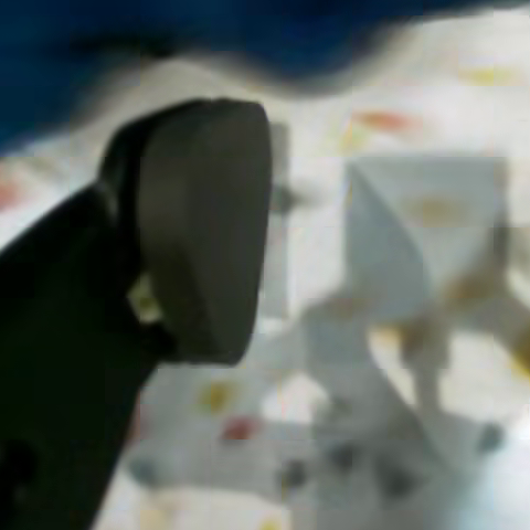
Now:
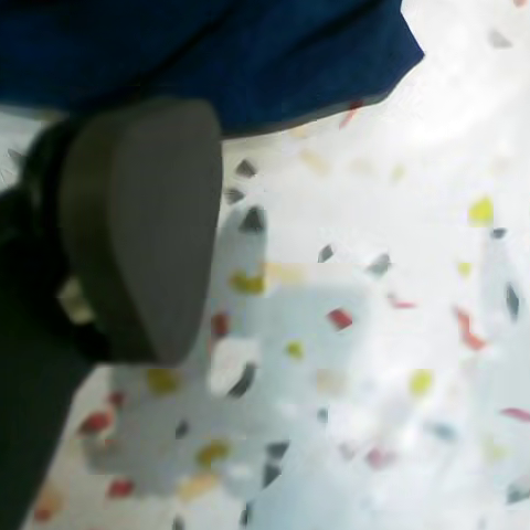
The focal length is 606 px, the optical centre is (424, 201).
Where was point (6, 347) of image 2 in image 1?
on the gripper
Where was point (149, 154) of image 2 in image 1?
on the gripper
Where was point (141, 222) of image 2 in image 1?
on the gripper
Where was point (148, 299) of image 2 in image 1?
on the gripper
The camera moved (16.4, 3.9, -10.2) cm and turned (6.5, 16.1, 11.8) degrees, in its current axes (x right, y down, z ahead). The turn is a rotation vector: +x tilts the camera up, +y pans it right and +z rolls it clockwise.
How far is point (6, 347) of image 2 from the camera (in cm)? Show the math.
Same point in image 1: it moves with the camera, so can't triangulate
Depth by eye: about 6.2 cm
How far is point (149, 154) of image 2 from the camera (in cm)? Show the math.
Same point in image 1: it moves with the camera, so can't triangulate
Depth by eye: about 7.6 cm
